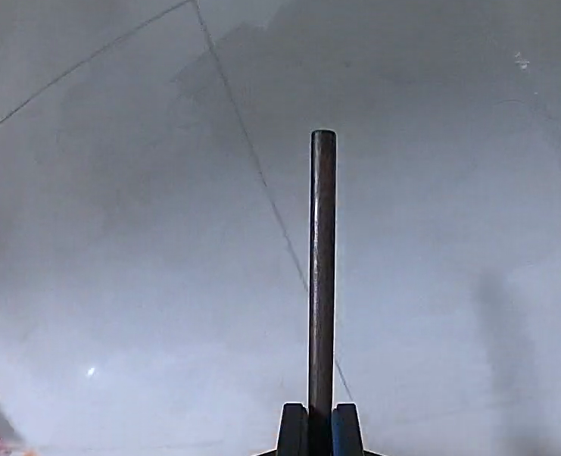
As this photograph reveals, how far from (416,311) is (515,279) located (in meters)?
0.052

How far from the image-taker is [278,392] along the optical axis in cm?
25.5

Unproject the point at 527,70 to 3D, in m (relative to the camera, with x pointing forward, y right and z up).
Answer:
(0.171, 0.102, 0.070)

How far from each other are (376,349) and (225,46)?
0.165 metres

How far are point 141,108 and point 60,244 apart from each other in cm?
9.8

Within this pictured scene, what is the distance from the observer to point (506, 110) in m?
0.179

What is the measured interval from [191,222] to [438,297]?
0.126 meters

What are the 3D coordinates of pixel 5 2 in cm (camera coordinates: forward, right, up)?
(20.9, -15.6, 13.2)

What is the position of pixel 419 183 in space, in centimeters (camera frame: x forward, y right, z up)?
(19.9, 6.0, 2.0)

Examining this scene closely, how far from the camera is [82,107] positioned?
0.728 feet

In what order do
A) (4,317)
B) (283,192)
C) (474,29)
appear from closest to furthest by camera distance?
(474,29) → (283,192) → (4,317)

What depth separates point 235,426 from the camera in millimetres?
273

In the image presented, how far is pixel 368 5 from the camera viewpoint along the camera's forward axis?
0.585 ft

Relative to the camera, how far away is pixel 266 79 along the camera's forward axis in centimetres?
19.9

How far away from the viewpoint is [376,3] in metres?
0.177

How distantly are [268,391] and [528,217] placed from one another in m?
0.170

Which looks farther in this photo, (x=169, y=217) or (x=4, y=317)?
(x=4, y=317)

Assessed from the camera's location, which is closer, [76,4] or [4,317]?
[76,4]

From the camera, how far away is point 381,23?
0.590 feet

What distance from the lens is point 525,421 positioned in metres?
0.225

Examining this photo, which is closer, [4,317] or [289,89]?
[289,89]

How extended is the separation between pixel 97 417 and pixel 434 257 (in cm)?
25.8

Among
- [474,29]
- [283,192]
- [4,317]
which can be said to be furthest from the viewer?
[4,317]
